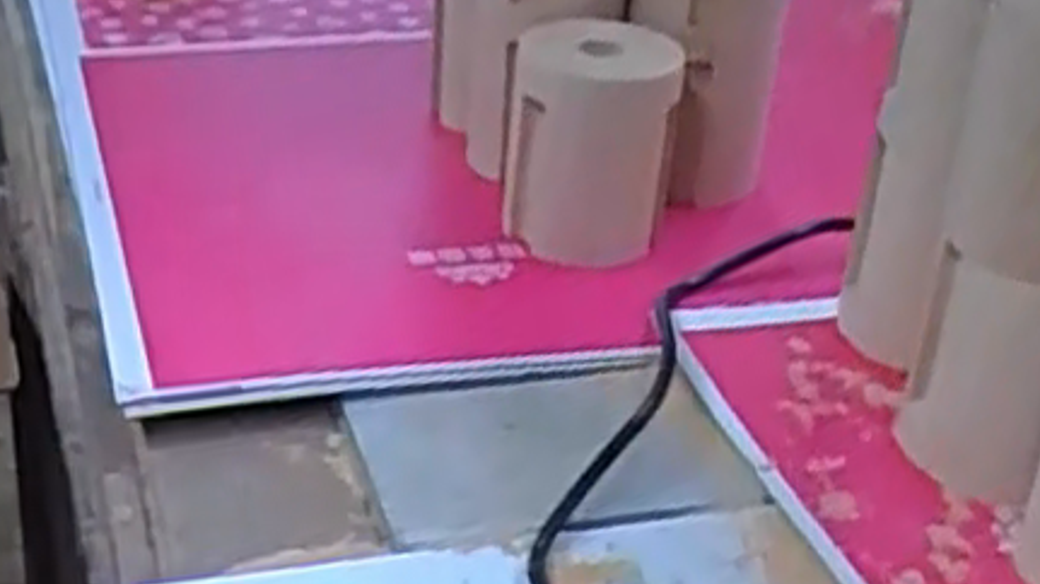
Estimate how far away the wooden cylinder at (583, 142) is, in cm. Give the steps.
Endpoints: (594, 18), (594, 268)
Real size ≈ 12.6 cm
Size in pixels = 268 - 18 = 250 px
Focal length ≈ 1580 px
Distance = focal length · real size / size in pixels = 1580 · 12.6 / 250 = 79.6 cm
